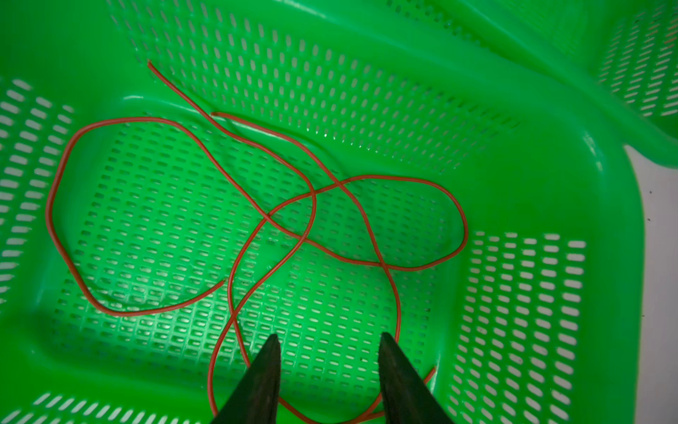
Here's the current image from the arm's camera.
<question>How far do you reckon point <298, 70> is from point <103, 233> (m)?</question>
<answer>Roughly 0.175 m.</answer>
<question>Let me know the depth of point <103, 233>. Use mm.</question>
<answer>About 172 mm from the camera.</answer>
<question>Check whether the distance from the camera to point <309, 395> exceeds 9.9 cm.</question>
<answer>Yep</answer>
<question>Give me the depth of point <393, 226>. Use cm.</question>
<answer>I'd say 20.2 cm.</answer>
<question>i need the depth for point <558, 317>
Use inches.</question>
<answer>I'd estimate 5.5 in.</answer>
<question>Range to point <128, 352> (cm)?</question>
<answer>The depth is 16.8 cm.</answer>
